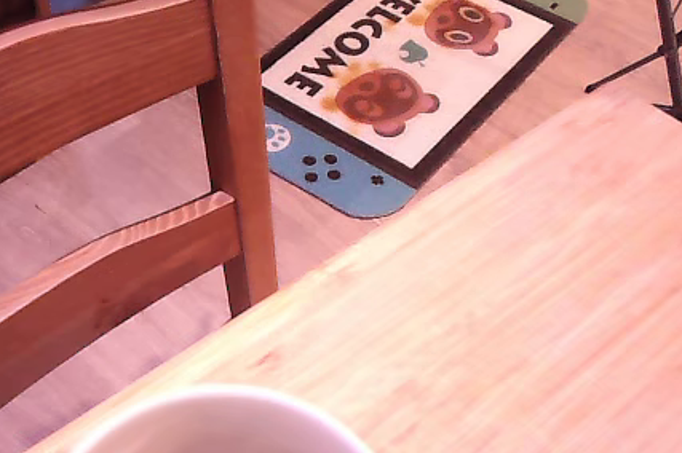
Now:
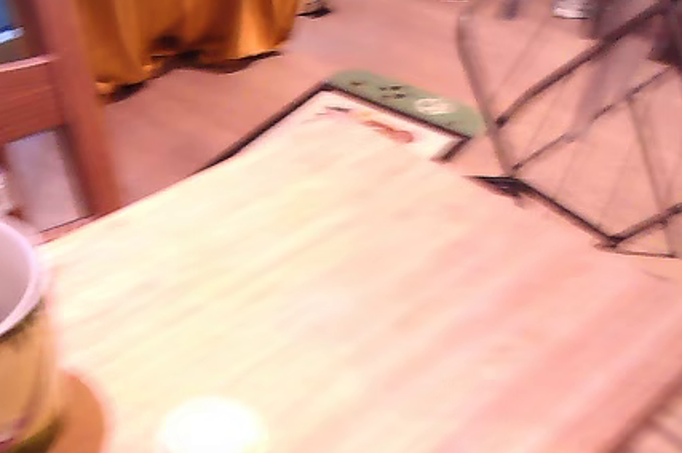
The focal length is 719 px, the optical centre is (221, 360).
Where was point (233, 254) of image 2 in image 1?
[523, 334]
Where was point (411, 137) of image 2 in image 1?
[509, 21]
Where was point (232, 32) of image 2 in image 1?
out of view
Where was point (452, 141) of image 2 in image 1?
[556, 27]
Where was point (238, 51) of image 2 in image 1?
out of view
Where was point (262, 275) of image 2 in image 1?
[574, 374]
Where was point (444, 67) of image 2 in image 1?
out of view
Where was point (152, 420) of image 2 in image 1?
out of view
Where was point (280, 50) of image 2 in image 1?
out of view
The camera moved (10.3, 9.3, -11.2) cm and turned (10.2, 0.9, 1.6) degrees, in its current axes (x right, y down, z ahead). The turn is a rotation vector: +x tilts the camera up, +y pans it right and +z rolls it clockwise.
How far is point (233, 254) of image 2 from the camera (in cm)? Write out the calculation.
Match in image 1: (523, 334)
Lens distortion: small
Corrected for the turn = (523, 334) rotated by (-10.2, -0.9, -1.6) degrees = (513, 454)
Disparity in x = 513 − 233 = 280 px
Pixels from centre = 513 − 221 = 292 px
Depth = (focal length × move right − pixels from centre × move ahead) ÷ disparity = (719 × 10.3 − 292 × (-11.2)) ÷ 280 = (7405.7 − (-3270.4)) ÷ 280 = 10676.1 ÷ 280 = 38.1 cm
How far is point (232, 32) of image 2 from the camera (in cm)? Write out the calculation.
Match in image 1: out of view, so can't triangulate
Estimated depth ≈ 188.1 cm
